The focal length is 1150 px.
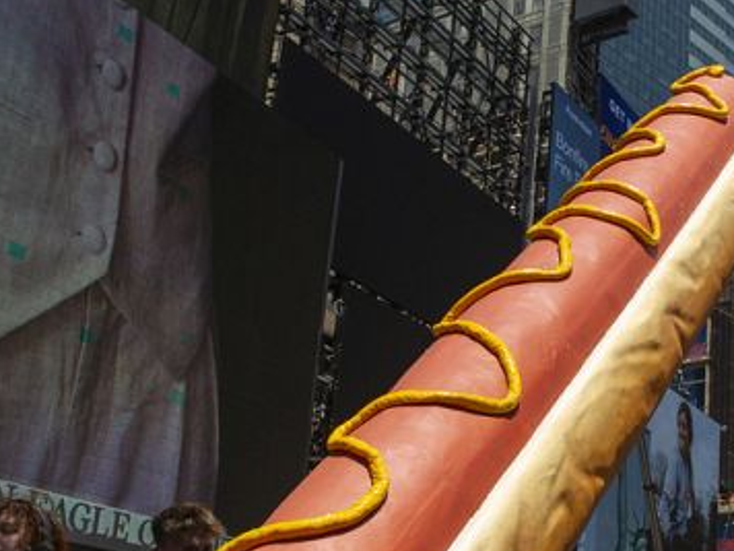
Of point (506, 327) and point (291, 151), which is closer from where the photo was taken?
point (506, 327)

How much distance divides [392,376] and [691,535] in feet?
66.0

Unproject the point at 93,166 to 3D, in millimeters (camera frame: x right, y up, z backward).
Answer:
(-3735, 1488, -17092)

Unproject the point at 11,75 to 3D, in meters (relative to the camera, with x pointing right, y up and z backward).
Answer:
(-4.54, 2.56, -16.21)

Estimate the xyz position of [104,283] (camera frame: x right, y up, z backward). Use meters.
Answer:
(-3.60, -0.15, -16.90)

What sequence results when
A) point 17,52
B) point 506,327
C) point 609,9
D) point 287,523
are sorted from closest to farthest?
point 287,523
point 506,327
point 17,52
point 609,9

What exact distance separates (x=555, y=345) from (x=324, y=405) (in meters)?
14.3

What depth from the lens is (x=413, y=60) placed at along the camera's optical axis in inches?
1201

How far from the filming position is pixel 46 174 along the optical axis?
16429mm

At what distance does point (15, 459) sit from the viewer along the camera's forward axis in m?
15.4

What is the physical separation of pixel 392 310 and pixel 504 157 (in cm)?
887

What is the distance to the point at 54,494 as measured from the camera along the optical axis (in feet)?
51.6

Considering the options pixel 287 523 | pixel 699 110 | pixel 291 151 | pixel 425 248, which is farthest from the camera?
pixel 425 248

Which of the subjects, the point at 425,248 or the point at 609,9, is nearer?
the point at 425,248

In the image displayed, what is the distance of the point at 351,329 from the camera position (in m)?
24.7

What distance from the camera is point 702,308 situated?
468 inches

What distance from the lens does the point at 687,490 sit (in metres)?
39.5

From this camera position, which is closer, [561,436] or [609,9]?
[561,436]

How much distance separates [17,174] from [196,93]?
3760mm

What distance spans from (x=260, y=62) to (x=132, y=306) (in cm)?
612

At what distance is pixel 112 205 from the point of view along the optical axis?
17.2 m

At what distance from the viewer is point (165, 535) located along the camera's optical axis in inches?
145

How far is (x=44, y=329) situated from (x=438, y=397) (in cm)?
817
